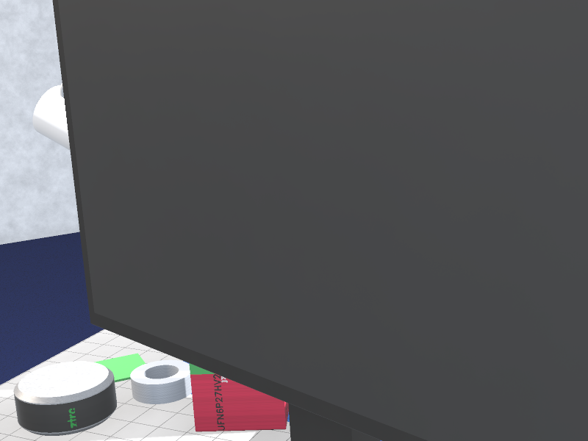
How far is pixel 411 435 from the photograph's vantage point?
48.5 centimetres

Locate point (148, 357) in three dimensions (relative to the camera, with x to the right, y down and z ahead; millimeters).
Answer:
(-147, 139, 912)

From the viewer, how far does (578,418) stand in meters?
0.40

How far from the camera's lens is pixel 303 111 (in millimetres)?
494

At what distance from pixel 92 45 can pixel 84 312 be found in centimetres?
260.6

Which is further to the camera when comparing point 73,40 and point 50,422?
point 50,422

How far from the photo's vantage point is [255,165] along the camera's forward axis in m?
0.53

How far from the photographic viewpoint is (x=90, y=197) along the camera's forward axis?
68.2cm

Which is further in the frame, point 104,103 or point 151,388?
point 151,388

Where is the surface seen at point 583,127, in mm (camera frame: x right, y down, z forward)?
(120, -39, 374)

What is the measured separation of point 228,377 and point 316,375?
0.09 metres

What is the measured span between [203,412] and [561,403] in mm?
390

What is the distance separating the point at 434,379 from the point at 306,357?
9.6 cm

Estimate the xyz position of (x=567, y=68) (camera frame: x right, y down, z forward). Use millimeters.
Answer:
(114, -63, 374)

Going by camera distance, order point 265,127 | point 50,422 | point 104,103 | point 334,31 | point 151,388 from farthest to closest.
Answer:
1. point 151,388
2. point 50,422
3. point 104,103
4. point 265,127
5. point 334,31

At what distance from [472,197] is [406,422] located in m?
0.14

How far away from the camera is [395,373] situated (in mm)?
483

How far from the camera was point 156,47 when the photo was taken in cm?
58.1

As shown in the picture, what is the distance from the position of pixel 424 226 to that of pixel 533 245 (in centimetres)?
6.2

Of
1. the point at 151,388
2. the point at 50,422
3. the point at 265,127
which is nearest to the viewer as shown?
the point at 265,127

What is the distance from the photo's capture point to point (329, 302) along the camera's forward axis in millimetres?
510

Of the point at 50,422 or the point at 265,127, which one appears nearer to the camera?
the point at 265,127

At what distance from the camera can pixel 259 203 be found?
1.764 ft
